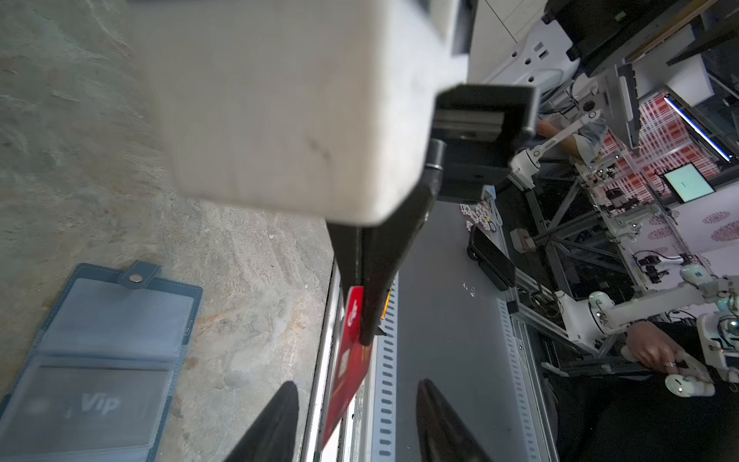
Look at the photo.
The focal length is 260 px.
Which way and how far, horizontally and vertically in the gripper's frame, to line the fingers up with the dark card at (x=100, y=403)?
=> Left by 20.5 cm, then down by 11.2 cm
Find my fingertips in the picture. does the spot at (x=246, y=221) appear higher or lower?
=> Higher
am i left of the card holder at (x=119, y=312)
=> No
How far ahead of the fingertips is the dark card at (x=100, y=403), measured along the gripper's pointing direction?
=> Approximately 7.4 cm
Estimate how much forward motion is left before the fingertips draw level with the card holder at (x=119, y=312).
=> Approximately 13.0 cm
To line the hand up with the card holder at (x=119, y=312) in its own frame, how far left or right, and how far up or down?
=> Left by 21.7 cm, then down by 7.1 cm
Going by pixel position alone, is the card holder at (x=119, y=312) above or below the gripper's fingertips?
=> Above
